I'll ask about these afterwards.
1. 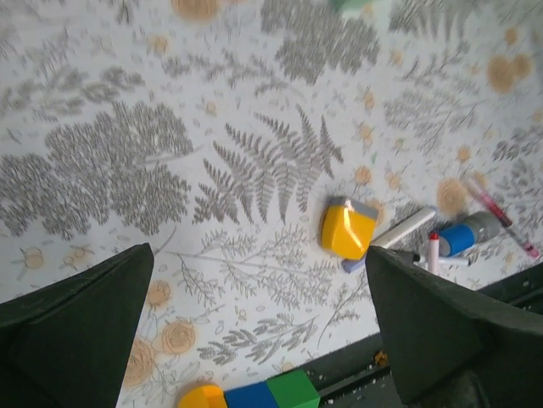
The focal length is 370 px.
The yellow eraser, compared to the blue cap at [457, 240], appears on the left side in the image.
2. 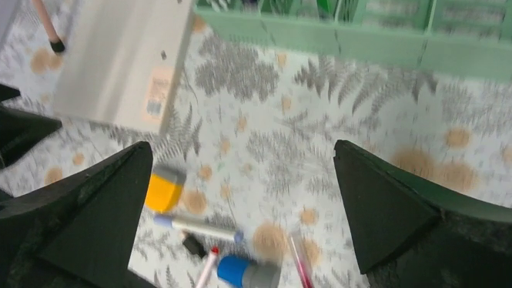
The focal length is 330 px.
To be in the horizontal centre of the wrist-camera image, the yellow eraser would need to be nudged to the right.
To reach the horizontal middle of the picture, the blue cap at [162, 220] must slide right.
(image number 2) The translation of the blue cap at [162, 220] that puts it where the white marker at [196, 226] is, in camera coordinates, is 5 centimetres to the right, 0 centimetres down and 2 centimetres back.
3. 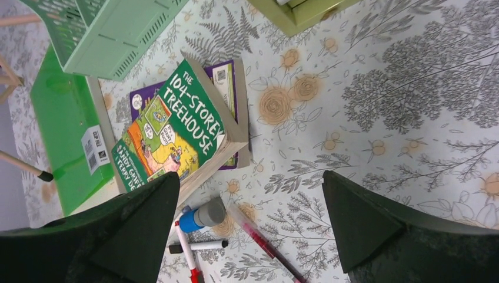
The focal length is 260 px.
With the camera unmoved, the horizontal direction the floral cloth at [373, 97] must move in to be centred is left.
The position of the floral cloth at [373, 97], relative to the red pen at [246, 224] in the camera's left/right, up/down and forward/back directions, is 13 centimetres to the right, 15 centimetres up and 7 centimetres back.
